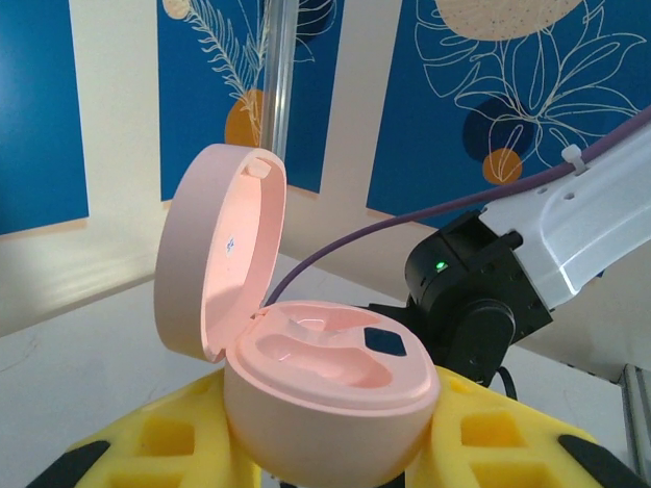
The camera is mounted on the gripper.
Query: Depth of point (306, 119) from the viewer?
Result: 841 mm
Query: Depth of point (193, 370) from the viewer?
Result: 507 mm
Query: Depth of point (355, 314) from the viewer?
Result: 105 mm
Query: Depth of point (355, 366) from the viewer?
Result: 83 mm
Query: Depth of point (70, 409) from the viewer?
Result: 429 mm
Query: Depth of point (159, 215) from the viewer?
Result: 703 mm
